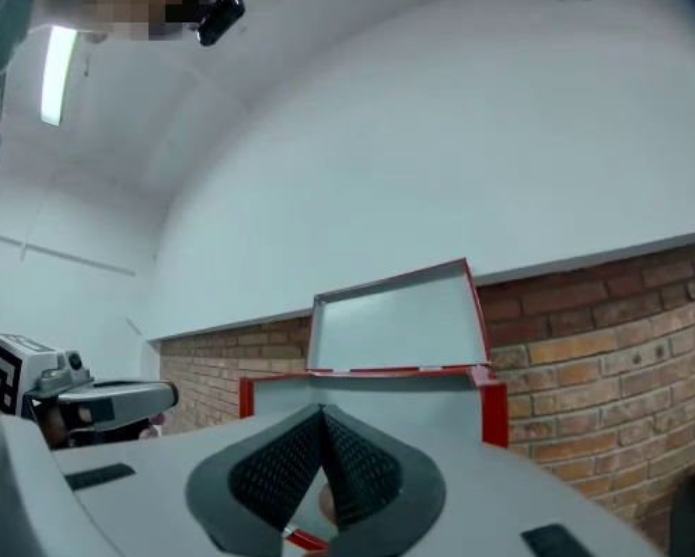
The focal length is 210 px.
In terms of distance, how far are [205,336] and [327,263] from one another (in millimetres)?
1058

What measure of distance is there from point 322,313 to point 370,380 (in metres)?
0.216

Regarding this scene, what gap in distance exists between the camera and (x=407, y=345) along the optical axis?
392 mm

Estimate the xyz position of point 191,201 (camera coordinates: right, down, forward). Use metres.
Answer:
(-1.331, -0.701, 1.525)

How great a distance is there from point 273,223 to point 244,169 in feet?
1.984

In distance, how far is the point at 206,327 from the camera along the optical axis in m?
0.865

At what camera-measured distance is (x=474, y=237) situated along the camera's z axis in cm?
41.3

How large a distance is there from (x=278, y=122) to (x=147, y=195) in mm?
2120

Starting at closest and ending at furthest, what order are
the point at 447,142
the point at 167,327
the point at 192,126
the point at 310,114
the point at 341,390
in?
the point at 341,390 < the point at 447,142 < the point at 310,114 < the point at 167,327 < the point at 192,126

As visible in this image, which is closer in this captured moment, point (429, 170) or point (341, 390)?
point (341, 390)

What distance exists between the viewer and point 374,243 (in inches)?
20.95

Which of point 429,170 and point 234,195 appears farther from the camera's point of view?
point 234,195

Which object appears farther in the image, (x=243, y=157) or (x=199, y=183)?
(x=199, y=183)

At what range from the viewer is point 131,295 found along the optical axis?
1526 millimetres

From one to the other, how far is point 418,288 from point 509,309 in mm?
249

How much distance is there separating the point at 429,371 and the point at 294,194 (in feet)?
2.358

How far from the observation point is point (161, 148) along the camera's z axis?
4.682 ft

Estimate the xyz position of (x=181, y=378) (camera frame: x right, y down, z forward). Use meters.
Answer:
(-1.237, 0.734, 1.213)

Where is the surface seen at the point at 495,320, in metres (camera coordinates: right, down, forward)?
(0.361, 0.095, 0.463)

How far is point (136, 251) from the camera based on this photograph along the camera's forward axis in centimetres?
165.5

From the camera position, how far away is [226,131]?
1.525 meters

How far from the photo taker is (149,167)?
154.9cm

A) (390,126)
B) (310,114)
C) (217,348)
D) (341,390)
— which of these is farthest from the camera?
(217,348)
